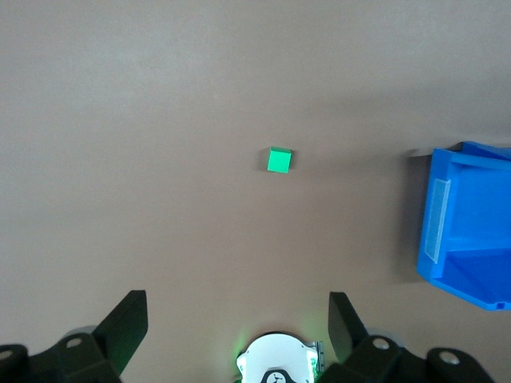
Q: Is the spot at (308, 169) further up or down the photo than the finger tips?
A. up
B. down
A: A.
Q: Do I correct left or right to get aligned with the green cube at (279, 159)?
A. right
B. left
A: A.
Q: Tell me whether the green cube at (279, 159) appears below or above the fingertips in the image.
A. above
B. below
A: A.
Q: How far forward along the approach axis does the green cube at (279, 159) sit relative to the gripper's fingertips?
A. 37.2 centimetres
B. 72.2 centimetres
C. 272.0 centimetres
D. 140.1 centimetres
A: A.
